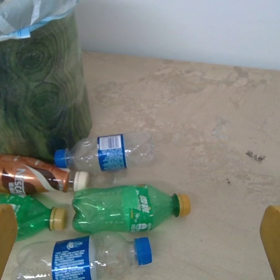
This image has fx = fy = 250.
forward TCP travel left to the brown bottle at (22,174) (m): 0.22
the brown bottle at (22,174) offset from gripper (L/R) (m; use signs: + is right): -0.17
